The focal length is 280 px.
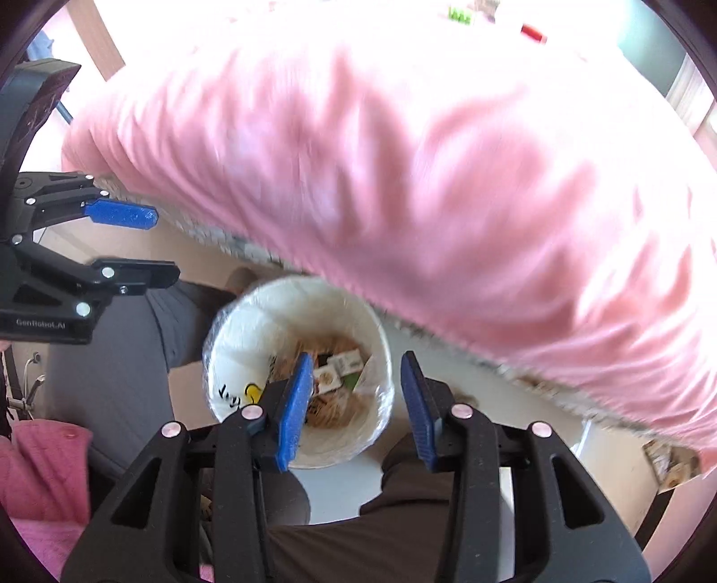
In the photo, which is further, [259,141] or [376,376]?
[376,376]

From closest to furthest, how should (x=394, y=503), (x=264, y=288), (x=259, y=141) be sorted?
(x=259, y=141) → (x=394, y=503) → (x=264, y=288)

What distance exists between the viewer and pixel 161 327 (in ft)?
1.00

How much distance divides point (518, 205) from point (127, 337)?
377mm

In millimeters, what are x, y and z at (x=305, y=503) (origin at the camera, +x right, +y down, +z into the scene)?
(-110, 461, 471)

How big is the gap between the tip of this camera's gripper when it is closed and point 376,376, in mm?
192

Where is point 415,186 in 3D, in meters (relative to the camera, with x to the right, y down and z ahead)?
(0.033, -0.059, 0.141)

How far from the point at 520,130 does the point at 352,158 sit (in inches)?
3.99

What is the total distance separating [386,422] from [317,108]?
0.30 meters

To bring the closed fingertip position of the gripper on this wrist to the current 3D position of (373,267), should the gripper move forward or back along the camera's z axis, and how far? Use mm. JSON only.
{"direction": "forward", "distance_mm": 71}

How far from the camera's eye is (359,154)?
0.14 m

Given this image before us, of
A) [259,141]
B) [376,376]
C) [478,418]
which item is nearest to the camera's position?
[478,418]

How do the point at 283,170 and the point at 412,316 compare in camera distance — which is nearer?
the point at 283,170

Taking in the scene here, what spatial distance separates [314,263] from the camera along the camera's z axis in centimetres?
24.5

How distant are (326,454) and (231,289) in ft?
1.56

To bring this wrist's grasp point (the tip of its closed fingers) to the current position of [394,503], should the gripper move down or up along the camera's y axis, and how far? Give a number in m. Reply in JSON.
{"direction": "down", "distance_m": 0.169}

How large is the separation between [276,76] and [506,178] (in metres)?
0.17

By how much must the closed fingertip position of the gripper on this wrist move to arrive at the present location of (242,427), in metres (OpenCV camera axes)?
(-0.034, 0.002, -0.061)

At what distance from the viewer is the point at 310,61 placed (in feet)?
0.47

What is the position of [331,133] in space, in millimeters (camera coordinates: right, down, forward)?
(-14, -96, 145)

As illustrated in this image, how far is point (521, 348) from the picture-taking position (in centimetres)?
17.3

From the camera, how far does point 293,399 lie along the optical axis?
3.42 inches

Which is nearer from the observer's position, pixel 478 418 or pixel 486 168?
pixel 478 418

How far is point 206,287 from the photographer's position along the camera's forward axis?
469 mm

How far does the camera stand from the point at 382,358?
318 millimetres

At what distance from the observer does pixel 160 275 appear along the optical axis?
13.1cm

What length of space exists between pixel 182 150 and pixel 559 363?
36.3cm
